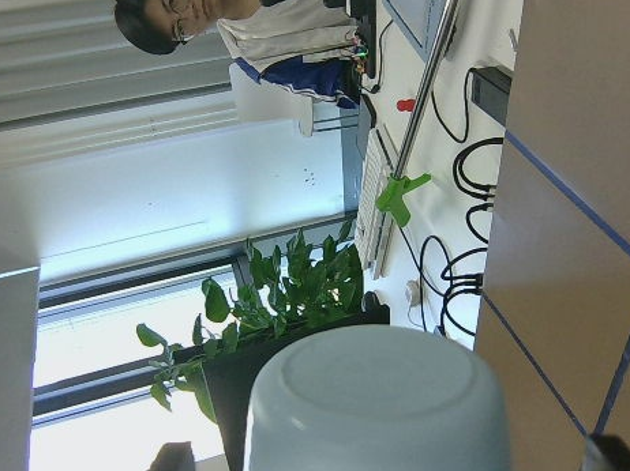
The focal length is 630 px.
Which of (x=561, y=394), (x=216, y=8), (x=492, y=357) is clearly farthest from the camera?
(x=216, y=8)

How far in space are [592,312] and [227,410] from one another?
0.643 metres

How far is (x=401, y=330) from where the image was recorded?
0.537 ft

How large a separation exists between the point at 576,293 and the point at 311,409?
53.8 centimetres

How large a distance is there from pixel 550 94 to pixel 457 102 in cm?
35.6

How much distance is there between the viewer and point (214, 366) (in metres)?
0.970

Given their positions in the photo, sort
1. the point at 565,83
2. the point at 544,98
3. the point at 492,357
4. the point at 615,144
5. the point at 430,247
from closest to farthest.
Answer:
the point at 615,144 → the point at 565,83 → the point at 544,98 → the point at 492,357 → the point at 430,247

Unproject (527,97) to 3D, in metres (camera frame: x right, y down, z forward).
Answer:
(0.209, -0.136, 0.610)

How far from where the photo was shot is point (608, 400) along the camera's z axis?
0.602m

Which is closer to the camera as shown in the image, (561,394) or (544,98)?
(544,98)

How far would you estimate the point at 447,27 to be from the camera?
791 millimetres

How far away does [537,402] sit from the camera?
2.450 feet

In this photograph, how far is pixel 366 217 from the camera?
1450 mm

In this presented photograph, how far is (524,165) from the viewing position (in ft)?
2.123

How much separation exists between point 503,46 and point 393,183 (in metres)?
0.321

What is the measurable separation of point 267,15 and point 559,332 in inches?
43.93

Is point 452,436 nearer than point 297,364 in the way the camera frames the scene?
Yes

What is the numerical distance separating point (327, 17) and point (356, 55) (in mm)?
304

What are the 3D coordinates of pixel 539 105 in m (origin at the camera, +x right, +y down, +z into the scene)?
(0.215, -0.125, 0.593)

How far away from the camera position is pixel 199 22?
56.69 inches

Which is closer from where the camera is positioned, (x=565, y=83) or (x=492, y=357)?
(x=565, y=83)

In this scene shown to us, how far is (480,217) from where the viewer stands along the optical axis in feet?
2.777

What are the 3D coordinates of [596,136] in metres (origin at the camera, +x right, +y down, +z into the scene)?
(0.239, -0.084, 0.524)
